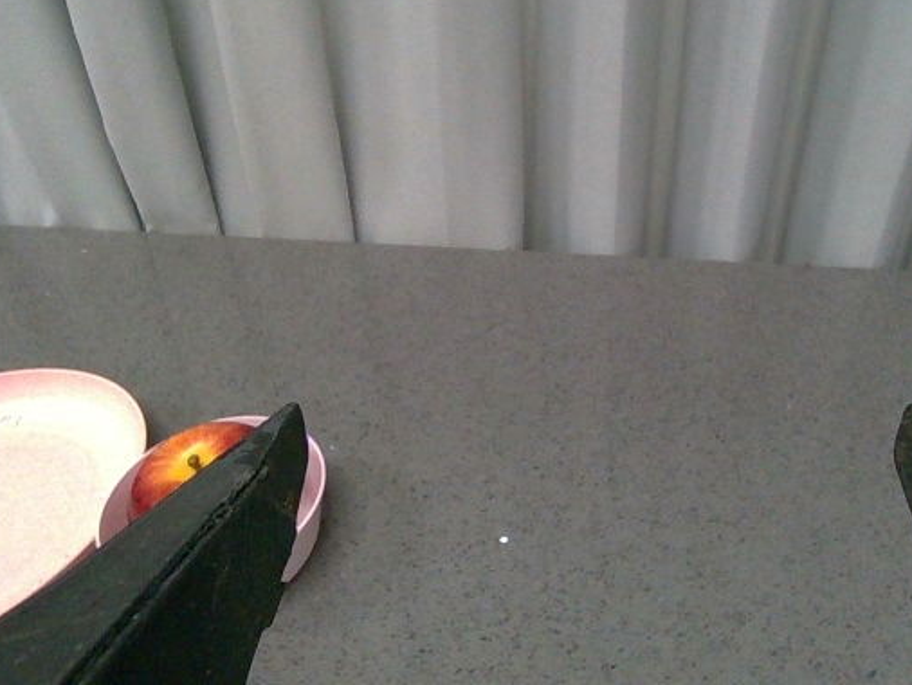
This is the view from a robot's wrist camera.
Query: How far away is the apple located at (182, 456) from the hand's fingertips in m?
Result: 0.369
